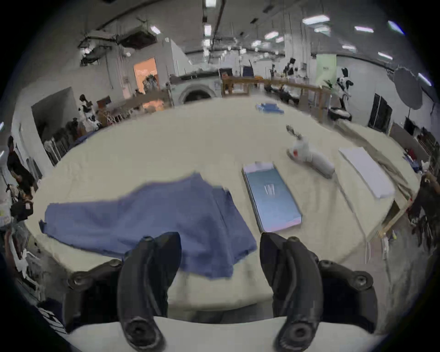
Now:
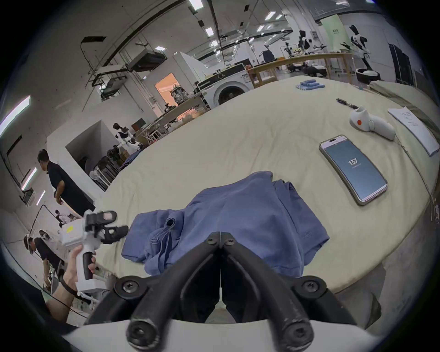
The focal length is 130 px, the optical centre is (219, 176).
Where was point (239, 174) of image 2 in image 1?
[164, 178]
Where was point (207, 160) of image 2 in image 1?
[144, 158]
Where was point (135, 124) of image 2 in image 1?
[101, 101]
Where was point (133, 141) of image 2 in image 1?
[93, 119]
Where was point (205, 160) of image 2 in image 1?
[142, 157]
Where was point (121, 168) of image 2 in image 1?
[73, 146]
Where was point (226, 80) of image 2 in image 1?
[198, 82]
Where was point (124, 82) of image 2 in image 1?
[106, 53]
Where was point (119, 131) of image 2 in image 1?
[84, 104]
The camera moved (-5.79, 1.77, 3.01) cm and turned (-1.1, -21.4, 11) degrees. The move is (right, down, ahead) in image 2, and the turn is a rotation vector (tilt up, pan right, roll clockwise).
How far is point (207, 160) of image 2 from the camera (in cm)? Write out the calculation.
Same point in image 1: (144, 158)
Lens distortion: too large to triangulate
Depth ~ 40.5 cm
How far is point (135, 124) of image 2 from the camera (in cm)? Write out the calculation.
Same point in image 1: (101, 101)
Lens distortion: too large to triangulate
Depth ~ 470.6 cm
